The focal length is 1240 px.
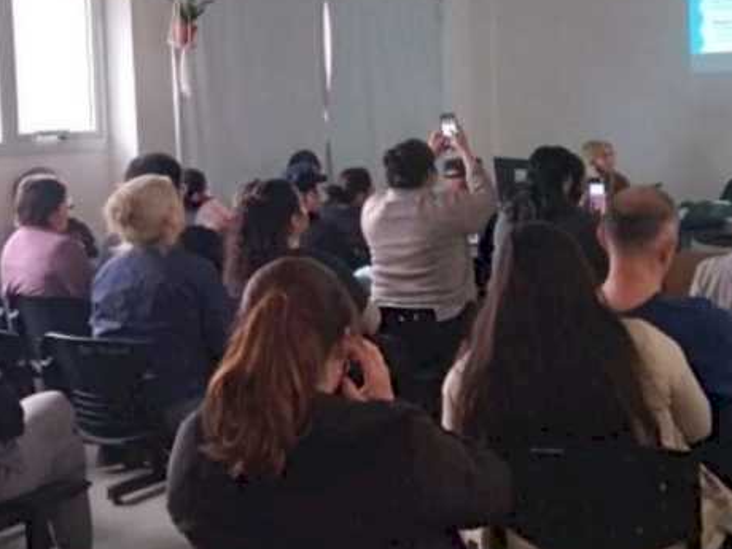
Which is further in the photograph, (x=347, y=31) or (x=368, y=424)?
(x=347, y=31)

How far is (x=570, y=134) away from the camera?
9479 millimetres

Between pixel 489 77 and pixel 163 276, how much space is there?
20.6 feet

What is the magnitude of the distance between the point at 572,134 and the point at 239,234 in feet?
19.4

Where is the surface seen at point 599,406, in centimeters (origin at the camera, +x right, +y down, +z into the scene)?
(44, 25, 238)

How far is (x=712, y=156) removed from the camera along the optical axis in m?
8.90

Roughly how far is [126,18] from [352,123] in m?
2.21

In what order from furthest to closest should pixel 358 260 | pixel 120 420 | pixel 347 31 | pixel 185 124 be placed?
pixel 347 31, pixel 185 124, pixel 358 260, pixel 120 420

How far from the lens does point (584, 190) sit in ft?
17.4

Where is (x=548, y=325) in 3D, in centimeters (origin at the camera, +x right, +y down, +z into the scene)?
(34, 10, 238)

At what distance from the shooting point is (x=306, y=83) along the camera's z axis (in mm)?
8019

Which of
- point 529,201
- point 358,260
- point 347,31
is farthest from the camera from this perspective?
point 347,31

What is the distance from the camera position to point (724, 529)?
2567mm

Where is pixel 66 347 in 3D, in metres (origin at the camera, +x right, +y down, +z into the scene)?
(-0.96, 0.23, 3.93)

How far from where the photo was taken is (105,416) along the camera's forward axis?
155 inches

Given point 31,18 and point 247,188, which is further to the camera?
point 31,18

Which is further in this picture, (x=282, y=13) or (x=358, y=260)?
(x=282, y=13)

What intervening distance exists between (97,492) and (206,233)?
109 centimetres

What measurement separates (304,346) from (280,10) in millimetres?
6134

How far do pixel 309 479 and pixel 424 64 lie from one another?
24.9ft

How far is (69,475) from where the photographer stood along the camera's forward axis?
3431mm

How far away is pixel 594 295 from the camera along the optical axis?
2.41 meters

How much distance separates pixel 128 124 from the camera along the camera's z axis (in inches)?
267
